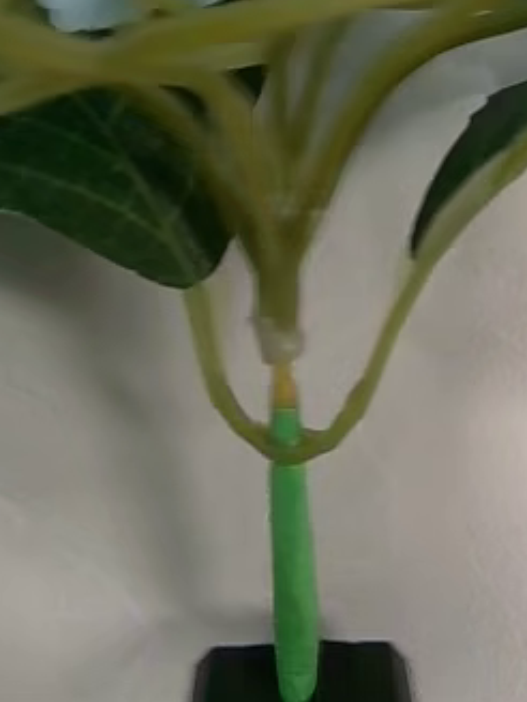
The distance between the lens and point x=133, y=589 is 11 centimeters.
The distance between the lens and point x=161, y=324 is 11 centimeters.
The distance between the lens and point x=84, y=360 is 11 centimeters.
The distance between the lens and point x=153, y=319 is 11 centimeters.
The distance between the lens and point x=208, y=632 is 11 centimeters.
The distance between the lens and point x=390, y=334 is 11 centimeters.
